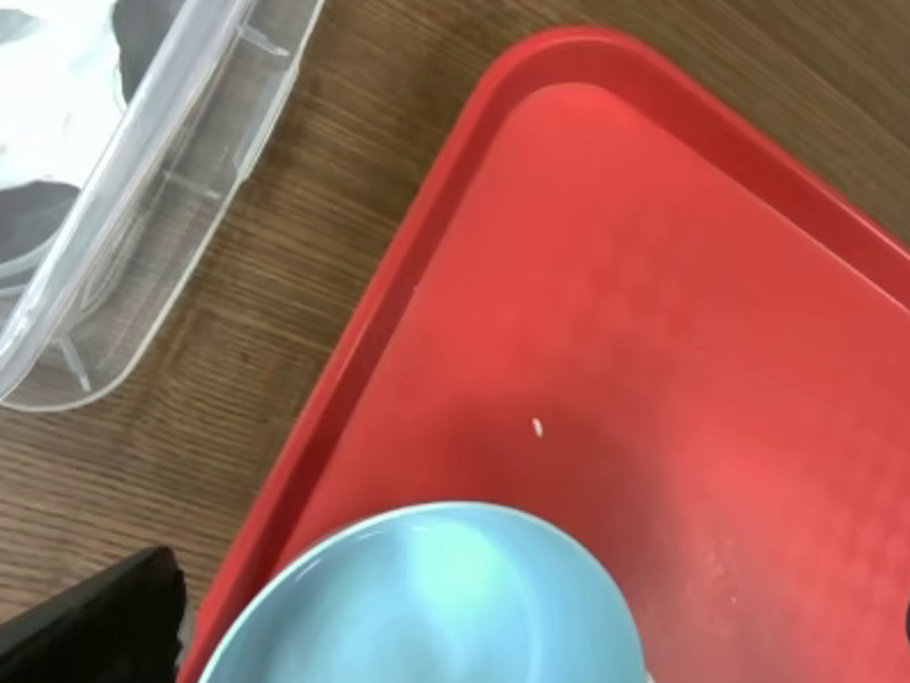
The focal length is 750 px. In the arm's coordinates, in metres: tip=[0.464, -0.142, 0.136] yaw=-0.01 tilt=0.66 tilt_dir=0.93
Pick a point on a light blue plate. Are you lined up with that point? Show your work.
Light blue plate: pixel (444, 624)
Spot straight below the gripper: (351, 461)
Offset right in the image ≈ 0.030 m
Offset up in the image ≈ -0.051 m
Image right, in the arm's axes = (cos(yaw), sin(yaw)) = (cos(-0.01), sin(-0.01)) = (1.000, -0.010)
Image up, in the arm's axes = (-sin(yaw), cos(yaw)) = (0.010, 1.000)
Move = offset right × image right + offset up × image up = 0.030 × (1.000, -0.010) + (-0.051) × (0.010, 1.000) = (0.029, -0.051) m
Goal = tip + move = (0.464, -0.142) + (0.029, -0.051) = (0.493, -0.193) m
Distance to move = √(0.029² + (-0.051)²) = 0.059 m
Lined up (within 0.02 m)? 0.059 ≥ 0.02, so no
